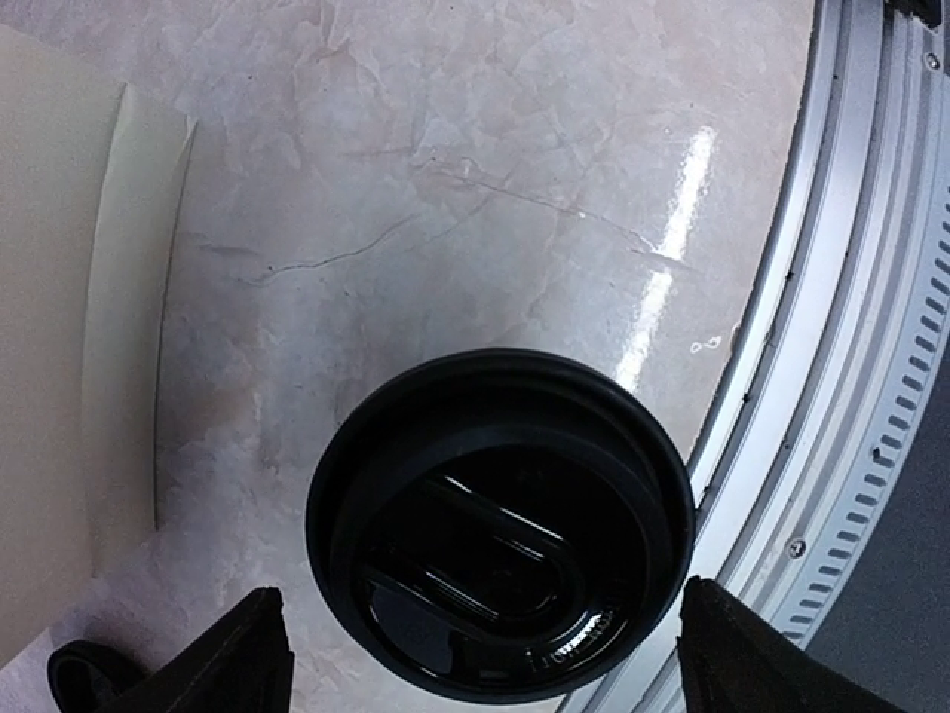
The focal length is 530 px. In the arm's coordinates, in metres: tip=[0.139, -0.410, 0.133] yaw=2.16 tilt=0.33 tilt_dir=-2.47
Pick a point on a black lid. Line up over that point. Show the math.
Black lid: at (500, 520)
Where the gripper would land: (483, 591)
Gap right in the picture ≈ 0.004 m
Gap up in the picture ≈ 0.018 m
Picture right, in the arm's axes = (cos(yaw), sin(yaw)) = (cos(2.16), sin(2.16)) = (-0.556, 0.831)
Picture up, in the arm's axes = (-sin(yaw), cos(yaw)) = (-0.831, -0.556)
Move = gap right × picture right + gap up × picture up = 0.004 × (-0.556, 0.831) + 0.018 × (-0.831, -0.556) = (-0.017, -0.007) m
Target = tip + move = (0.139, -0.410) + (-0.017, -0.007) = (0.122, -0.417) m
Distance to move = √((-0.017)² + (-0.007)²) = 0.018 m
Lined up to begin with (within 0.02 m)? 0.018 < 0.02, so yes
